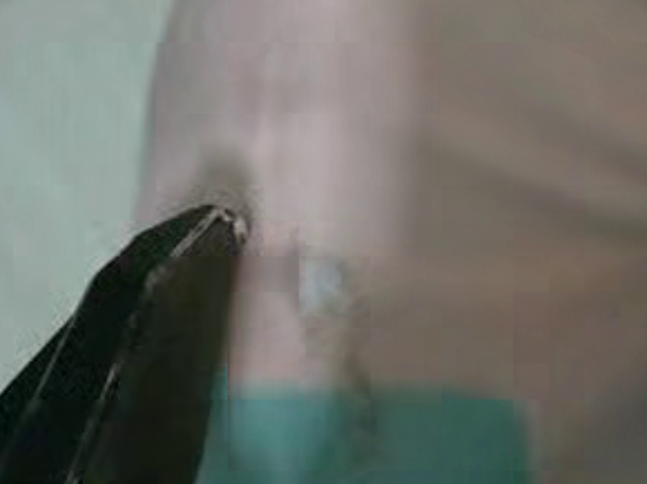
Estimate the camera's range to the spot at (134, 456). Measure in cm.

8.3 cm.

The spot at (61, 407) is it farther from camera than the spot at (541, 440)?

No.

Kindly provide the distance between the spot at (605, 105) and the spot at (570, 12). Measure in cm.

1.2 cm.

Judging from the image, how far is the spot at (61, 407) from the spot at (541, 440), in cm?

5.6 cm.

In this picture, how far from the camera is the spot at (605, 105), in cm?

10.3 cm.

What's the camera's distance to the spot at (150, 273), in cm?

9.0 cm.

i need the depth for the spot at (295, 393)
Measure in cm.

10.8 cm.

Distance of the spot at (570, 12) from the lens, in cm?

10.3 cm.

